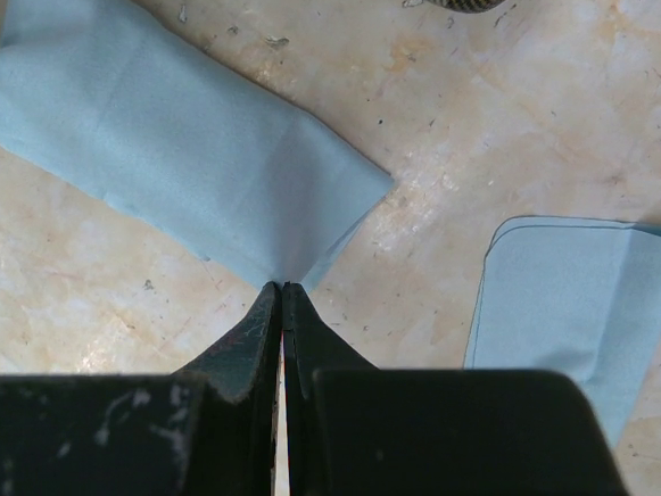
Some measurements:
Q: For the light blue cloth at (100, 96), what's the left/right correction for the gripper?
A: left 5.5 cm
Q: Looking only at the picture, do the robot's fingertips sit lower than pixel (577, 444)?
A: no
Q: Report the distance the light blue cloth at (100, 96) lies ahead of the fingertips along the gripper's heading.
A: 3.7 cm
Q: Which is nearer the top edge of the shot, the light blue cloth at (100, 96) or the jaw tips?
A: the light blue cloth at (100, 96)
